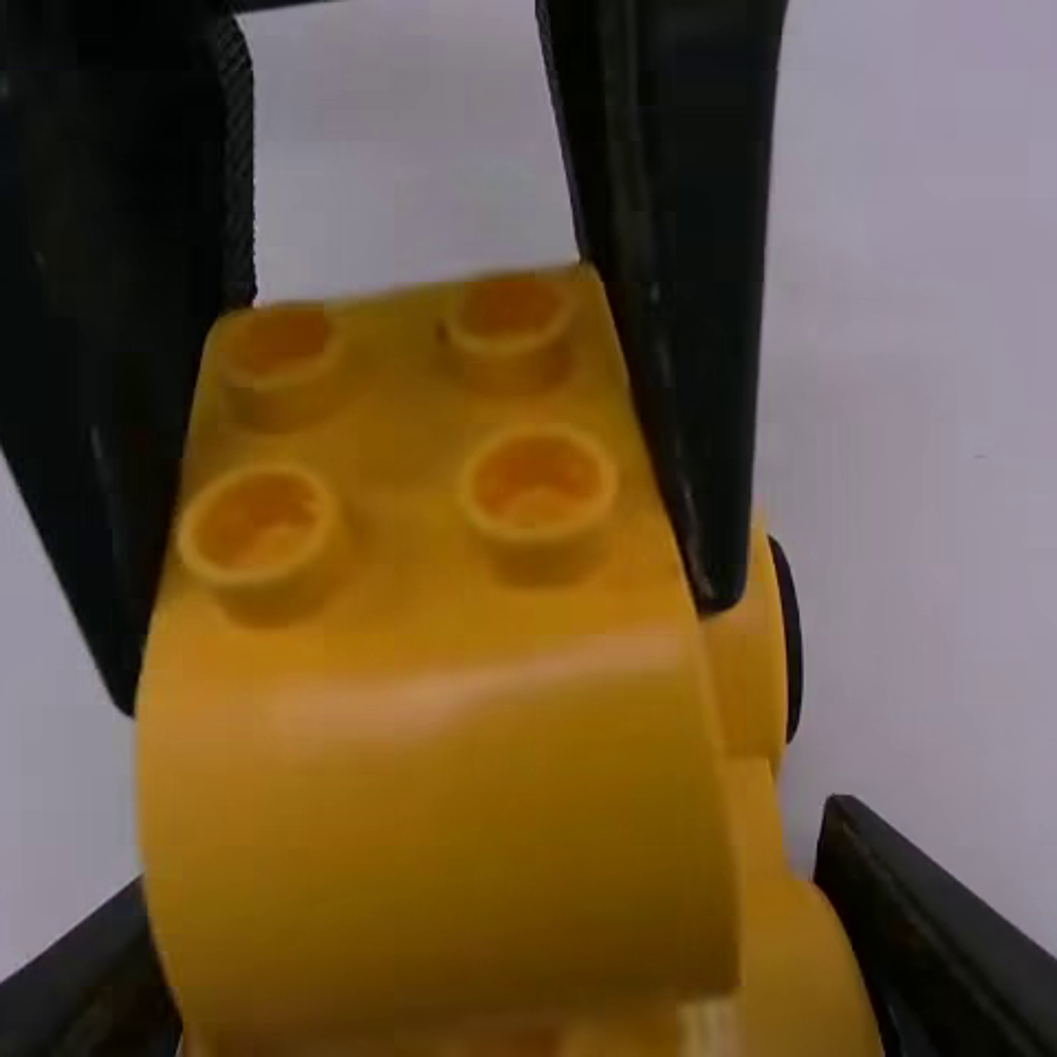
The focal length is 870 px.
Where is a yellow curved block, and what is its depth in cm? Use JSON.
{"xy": [434, 804], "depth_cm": 4.8}
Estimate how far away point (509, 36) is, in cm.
24.2
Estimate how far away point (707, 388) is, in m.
0.052
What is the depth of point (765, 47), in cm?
4.7
